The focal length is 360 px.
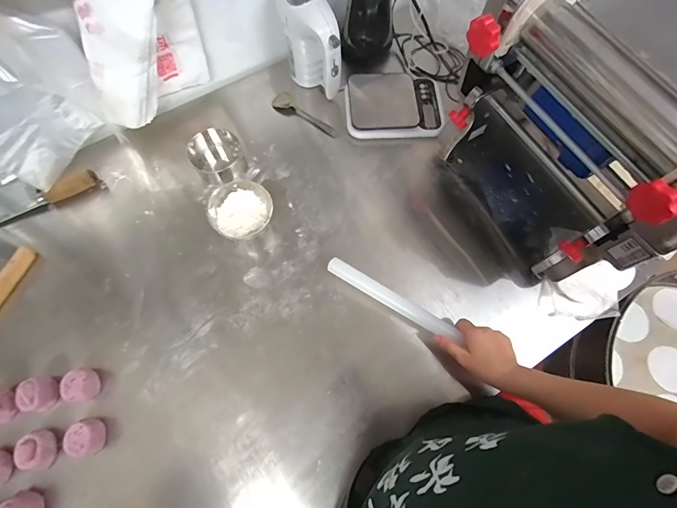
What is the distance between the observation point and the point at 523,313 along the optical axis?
25.49 inches

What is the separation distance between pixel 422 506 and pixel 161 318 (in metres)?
0.514

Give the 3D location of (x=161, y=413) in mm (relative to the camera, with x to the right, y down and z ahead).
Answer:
(-278, 252, 583)

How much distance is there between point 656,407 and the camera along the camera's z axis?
1.247ft

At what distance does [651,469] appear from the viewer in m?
0.203

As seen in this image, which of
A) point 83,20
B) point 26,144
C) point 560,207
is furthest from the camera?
point 560,207

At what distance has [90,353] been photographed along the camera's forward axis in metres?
0.618

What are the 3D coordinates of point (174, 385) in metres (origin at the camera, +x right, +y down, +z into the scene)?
(-0.262, 0.210, 0.590)

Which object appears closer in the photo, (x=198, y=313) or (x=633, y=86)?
(x=633, y=86)

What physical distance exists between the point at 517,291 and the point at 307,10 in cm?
61.7

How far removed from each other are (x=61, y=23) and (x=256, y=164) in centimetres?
34.7

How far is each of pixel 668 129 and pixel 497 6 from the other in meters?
0.237

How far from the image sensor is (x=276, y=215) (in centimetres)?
70.0

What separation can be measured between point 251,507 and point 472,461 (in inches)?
15.28

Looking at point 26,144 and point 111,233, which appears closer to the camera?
point 26,144

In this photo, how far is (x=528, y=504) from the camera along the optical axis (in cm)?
23.2

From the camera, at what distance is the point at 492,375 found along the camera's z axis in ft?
1.721

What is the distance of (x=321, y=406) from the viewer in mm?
587

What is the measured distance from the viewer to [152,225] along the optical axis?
2.238ft

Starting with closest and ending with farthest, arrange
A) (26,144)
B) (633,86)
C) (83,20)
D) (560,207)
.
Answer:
1. (633,86)
2. (83,20)
3. (26,144)
4. (560,207)

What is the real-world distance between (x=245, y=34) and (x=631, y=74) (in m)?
0.827

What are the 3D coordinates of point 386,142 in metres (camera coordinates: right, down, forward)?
(0.100, -0.229, 0.749)
